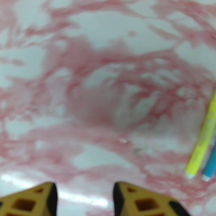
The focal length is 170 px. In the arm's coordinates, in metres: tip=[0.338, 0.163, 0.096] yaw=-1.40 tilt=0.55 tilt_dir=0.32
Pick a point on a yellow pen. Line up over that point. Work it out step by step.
Yellow pen: pixel (204, 133)
Spot straight below the gripper: (96, 158)
Gap right in the picture: about 0.133 m
Gap up in the picture: about 0.023 m
Picture right, in the arm's axes = (cos(yaw), sin(yaw)) = (cos(-1.40), sin(-1.40)) = (0.170, -0.985)
Picture up, in the arm's axes = (-sin(yaw), cos(yaw)) = (0.985, 0.170)
Move = gap right * picture right + gap up * picture up = 0.133 * (0.170, -0.985) + 0.023 * (0.985, 0.170) = (0.045, -0.127) m
Target = tip + move = (0.338, 0.163) + (0.045, -0.127) = (0.383, 0.036) m
Distance to move = sqrt(0.045^2 + (-0.127)^2) = 0.135 m
Lined up to begin with (within 0.02 m)? 0.135 >= 0.02, so no
